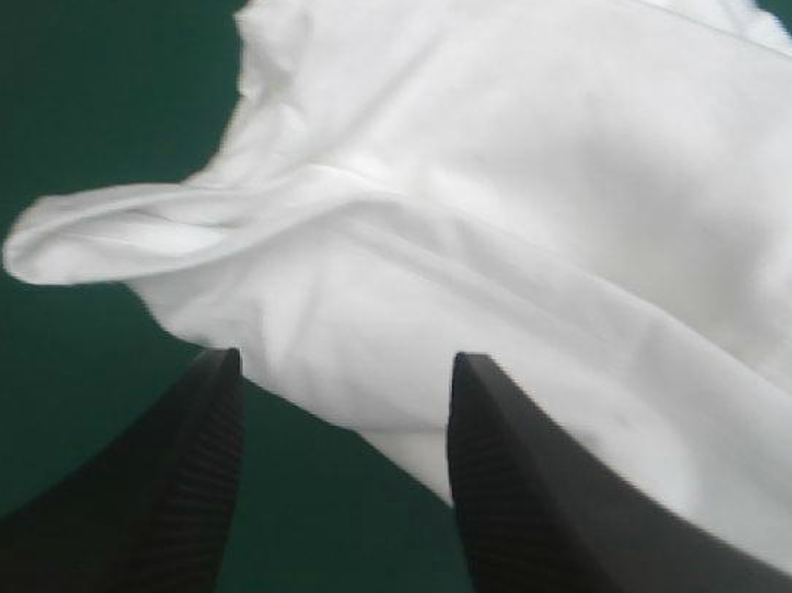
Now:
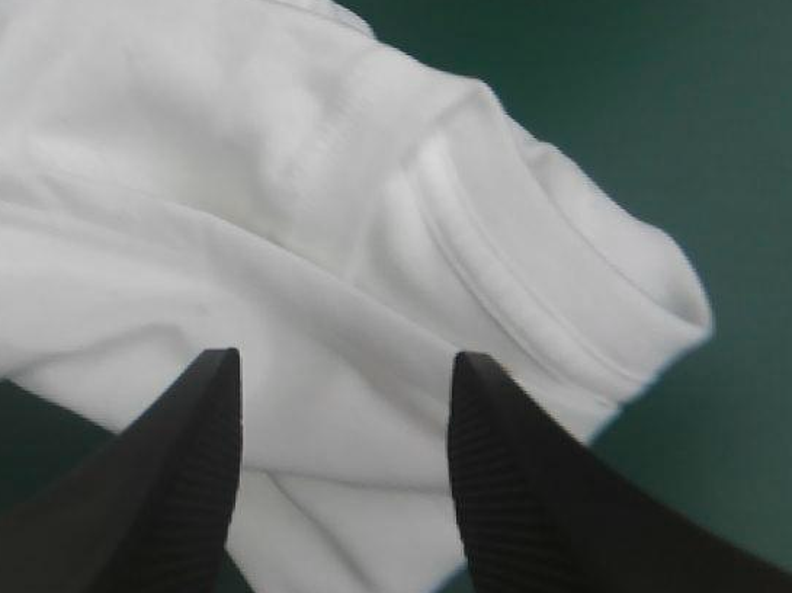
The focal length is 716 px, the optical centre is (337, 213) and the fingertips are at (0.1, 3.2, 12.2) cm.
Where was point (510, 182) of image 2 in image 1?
out of view
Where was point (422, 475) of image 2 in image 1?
out of view
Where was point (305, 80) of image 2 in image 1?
out of view
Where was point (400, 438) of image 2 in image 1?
out of view
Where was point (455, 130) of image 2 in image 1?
out of view
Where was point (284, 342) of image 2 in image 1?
[726, 485]
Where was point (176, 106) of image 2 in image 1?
[641, 167]
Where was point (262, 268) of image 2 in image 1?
[726, 394]
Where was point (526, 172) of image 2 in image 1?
out of view
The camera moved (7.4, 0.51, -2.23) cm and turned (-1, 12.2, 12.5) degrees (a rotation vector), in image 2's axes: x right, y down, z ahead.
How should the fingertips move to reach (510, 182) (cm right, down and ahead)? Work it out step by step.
Same point in image 1: out of view, so can't triangulate
Depth by eye: about 18.5 cm
Right of the camera = (x - centre x) * depth / focal length = (510 - 337) * 18.5 / 716 = 4.5 cm
Down from the camera = (y - centre y) * depth / focal length = (182 - 213) * 18.5 / 716 = -0.8 cm
From the fingertips = (right, down, depth) - fingertips = (4.5, -0.8, 18.5) - (0.1, 3.2, 12.2) = (4.4, -4.0, 6.3) cm
If I closed now, would that point be between the fingertips? no
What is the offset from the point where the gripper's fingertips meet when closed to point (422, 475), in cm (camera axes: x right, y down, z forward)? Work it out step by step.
Same point in image 1: out of view, so can't triangulate
Depth by eye: about 19.0 cm
Right of the camera = (x - centre x) * depth / focal length = (422 - 337) * 19.0 / 716 = 2.3 cm
Down from the camera = (y - centre y) * depth / focal length = (475 - 213) * 19.0 / 716 = 7.0 cm
From the fingertips = (right, down, depth) - fingertips = (2.3, 7.0, 19.0) - (0.1, 3.2, 12.2) = (2.2, 3.8, 6.8) cm
If I closed now, would that point be between the fingertips? no
